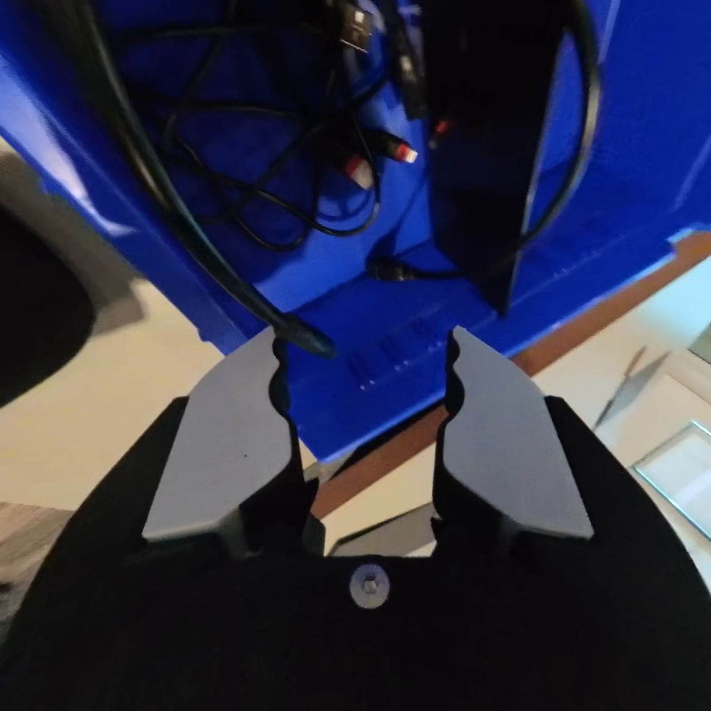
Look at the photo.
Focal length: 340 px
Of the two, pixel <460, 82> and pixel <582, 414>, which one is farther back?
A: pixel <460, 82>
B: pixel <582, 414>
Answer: B
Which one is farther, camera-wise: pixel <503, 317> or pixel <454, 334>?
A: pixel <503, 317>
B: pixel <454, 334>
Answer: A
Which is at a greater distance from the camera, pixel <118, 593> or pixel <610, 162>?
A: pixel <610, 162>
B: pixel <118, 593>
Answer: A
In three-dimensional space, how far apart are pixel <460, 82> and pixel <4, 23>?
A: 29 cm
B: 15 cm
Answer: B
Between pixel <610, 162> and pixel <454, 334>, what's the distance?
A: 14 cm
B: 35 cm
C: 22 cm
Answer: C
